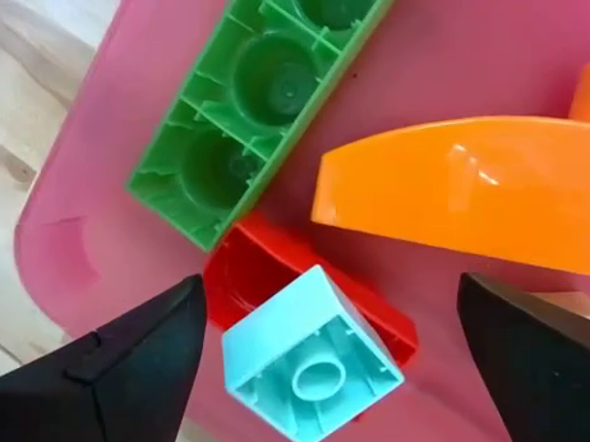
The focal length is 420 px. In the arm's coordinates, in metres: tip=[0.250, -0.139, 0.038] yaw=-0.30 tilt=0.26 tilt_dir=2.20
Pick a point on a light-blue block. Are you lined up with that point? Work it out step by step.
Light-blue block: at (312, 358)
Where the gripper would land: (343, 298)
Offset right in the picture ≈ -0.004 m
Offset up in the picture ≈ -0.007 m
Picture right, in the arm's axes = (cos(yaw), sin(yaw)) = (cos(-0.30), sin(-0.30)) = (0.955, -0.296)
Picture up, in the arm's axes = (-sin(yaw), cos(yaw)) = (0.296, 0.955)
Move = offset right × picture right + offset up × picture up = -0.004 × (0.955, -0.296) + (-0.007) × (0.296, 0.955) = (-0.006, -0.006) m
Goal = tip + move = (0.250, -0.139) + (-0.006, -0.006) = (0.244, -0.145) m
Length of the move = √((-0.006)² + (-0.006)²) = 0.008 m
Lined up (within 0.02 m)? 0.008 < 0.02, so yes
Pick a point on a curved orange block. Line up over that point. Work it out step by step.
Curved orange block: at (510, 192)
Where the gripper would land: (343, 298)
Offset right in the picture ≈ 0.040 m
Offset up in the picture ≈ 0.028 m
Picture right, in the arm's axes = (cos(yaw), sin(yaw)) = (cos(-0.30), sin(-0.30)) = (0.955, -0.296)
Picture up, in the arm's axes = (-sin(yaw), cos(yaw)) = (0.296, 0.955)
Move = offset right × picture right + offset up × picture up = 0.040 × (0.955, -0.296) + 0.028 × (0.296, 0.955) = (0.046, 0.015) m
Goal = tip + move = (0.250, -0.139) + (0.046, 0.015) = (0.296, -0.124) m
Length of the move = √(0.046² + 0.015²) = 0.048 m
Lined up to begin with (within 0.02 m)? 0.048 ≥ 0.02, so no
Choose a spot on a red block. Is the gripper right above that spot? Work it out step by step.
Red block: at (248, 276)
Where the gripper would land: (343, 298)
Offset right in the picture ≈ -0.029 m
Offset up in the picture ≈ 0.002 m
Picture right, in the arm's axes = (cos(yaw), sin(yaw)) = (cos(-0.30), sin(-0.30)) = (0.955, -0.296)
Picture up, in the arm's axes = (-sin(yaw), cos(yaw)) = (0.296, 0.955)
Move = offset right × picture right + offset up × picture up = -0.029 × (0.955, -0.296) + 0.002 × (0.296, 0.955) = (-0.027, 0.010) m
Goal = tip + move = (0.250, -0.139) + (-0.027, 0.010) = (0.223, -0.129) m
Length of the move = √((-0.027)² + 0.010²) = 0.029 m
Lined up (within 0.02 m)? 0.029 ≥ 0.02, so no
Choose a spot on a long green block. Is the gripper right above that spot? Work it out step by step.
Long green block: at (254, 109)
Where the gripper would land: (343, 298)
Offset right in the picture ≈ -0.028 m
Offset up in the picture ≈ 0.050 m
Picture right, in the arm's axes = (cos(yaw), sin(yaw)) = (cos(-0.30), sin(-0.30)) = (0.955, -0.296)
Picture up, in the arm's axes = (-sin(yaw), cos(yaw)) = (0.296, 0.955)
Move = offset right × picture right + offset up × picture up = -0.028 × (0.955, -0.296) + 0.050 × (0.296, 0.955) = (-0.012, 0.056) m
Goal = tip + move = (0.250, -0.139) + (-0.012, 0.056) = (0.238, -0.083) m
Length of the move = √((-0.012)² + 0.056²) = 0.057 m
Lined up (within 0.02 m)? 0.057 ≥ 0.02, so no
